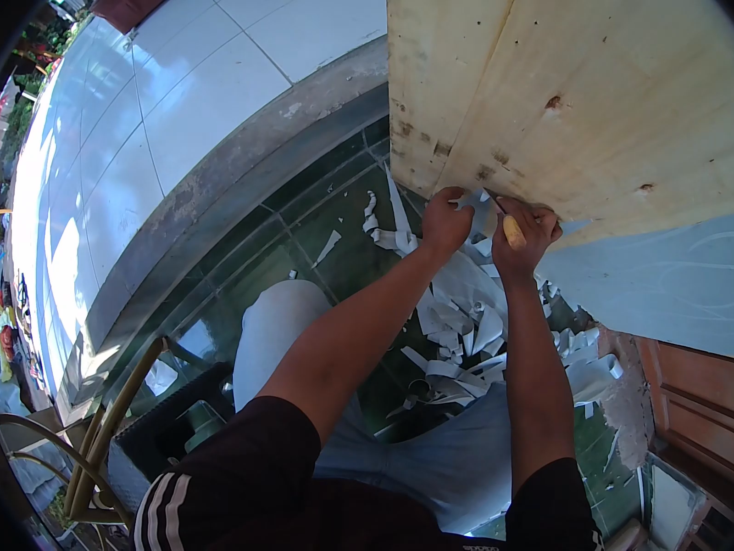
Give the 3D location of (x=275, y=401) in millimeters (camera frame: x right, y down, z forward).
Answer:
(-88, 118, 239)

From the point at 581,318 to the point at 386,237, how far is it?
0.651 meters

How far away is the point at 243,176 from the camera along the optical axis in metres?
0.529

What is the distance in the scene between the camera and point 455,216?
423mm

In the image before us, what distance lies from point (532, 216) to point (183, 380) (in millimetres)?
1086

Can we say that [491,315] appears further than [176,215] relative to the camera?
Yes

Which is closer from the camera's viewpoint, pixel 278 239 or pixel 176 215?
pixel 176 215

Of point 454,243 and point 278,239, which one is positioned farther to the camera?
point 278,239

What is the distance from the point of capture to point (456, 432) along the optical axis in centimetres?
41.1

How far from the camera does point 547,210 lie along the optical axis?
359 millimetres

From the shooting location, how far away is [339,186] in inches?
29.08

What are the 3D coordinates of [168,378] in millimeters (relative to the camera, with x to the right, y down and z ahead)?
(-714, 363, 780)

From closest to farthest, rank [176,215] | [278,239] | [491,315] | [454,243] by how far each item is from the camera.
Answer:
[454,243] → [176,215] → [491,315] → [278,239]

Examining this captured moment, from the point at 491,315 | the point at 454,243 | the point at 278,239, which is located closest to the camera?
the point at 454,243

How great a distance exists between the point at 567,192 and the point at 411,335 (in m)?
0.520

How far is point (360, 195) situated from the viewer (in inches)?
28.67

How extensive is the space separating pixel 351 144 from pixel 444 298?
45.7 centimetres

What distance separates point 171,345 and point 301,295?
730mm

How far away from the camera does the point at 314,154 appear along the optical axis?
0.626m

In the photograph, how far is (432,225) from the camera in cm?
41.9

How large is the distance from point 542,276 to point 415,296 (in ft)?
1.568

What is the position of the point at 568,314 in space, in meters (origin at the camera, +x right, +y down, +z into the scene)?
(0.600, 0.115, 0.684)

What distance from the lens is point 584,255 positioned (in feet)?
1.303
